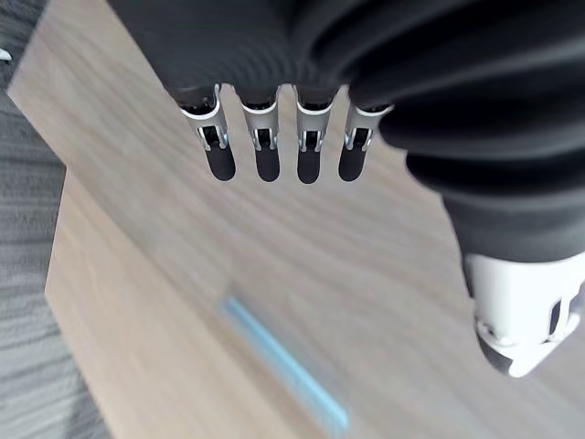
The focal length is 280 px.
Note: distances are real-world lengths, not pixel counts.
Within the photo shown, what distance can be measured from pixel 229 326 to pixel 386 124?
0.384 m

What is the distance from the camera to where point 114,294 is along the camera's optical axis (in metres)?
0.524

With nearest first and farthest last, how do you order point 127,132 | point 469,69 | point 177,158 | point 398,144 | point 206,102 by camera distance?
point 469,69 → point 398,144 → point 206,102 → point 177,158 → point 127,132

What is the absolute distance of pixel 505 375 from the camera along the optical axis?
0.226 metres

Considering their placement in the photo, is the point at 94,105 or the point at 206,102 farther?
the point at 94,105

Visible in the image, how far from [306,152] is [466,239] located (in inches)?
4.40

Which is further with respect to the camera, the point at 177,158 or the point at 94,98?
the point at 94,98

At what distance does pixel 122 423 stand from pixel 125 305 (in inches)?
8.49

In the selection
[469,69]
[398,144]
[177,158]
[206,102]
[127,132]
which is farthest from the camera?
[127,132]

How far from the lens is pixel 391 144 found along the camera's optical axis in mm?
65

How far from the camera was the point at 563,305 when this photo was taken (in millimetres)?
86

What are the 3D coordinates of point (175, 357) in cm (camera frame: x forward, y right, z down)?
(43.8, -19.7, 20.4)

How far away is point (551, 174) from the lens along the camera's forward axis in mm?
41

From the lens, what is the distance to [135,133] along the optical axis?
0.488 meters

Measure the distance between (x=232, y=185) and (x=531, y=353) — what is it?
1.184 feet

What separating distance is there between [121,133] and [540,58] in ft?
2.009

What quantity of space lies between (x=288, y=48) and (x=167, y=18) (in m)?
0.020

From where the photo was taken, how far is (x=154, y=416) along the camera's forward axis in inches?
18.06

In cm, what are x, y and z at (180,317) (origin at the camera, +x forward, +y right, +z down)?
(43.8, -18.9, 14.2)

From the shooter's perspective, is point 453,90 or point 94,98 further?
point 94,98

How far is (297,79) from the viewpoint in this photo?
57mm

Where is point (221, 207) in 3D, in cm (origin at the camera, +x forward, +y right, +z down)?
(40.5, -11.5, -3.1)

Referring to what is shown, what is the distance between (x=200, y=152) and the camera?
422mm
